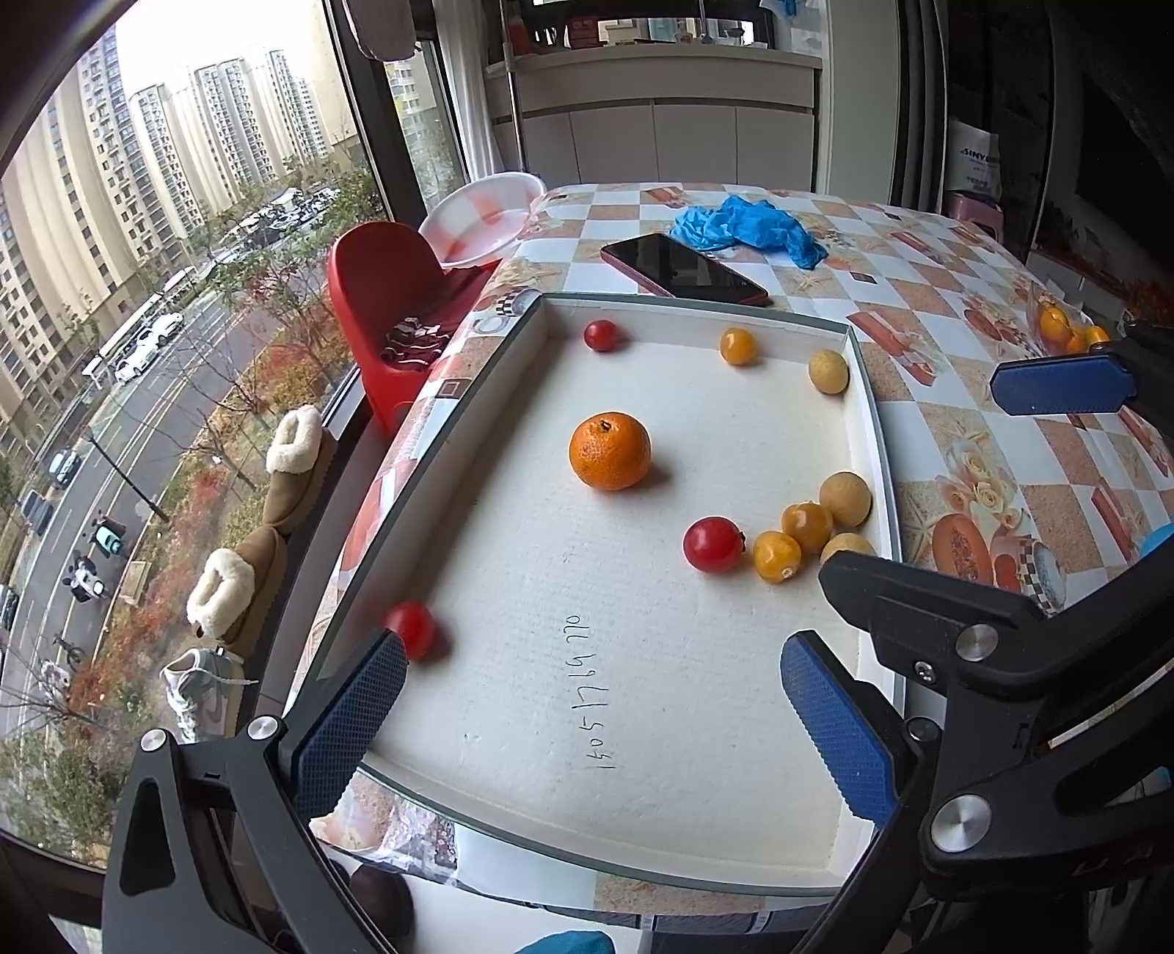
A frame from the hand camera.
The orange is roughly 1.5 inches across.
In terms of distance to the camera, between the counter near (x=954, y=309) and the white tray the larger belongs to the counter.
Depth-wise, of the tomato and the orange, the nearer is the tomato.
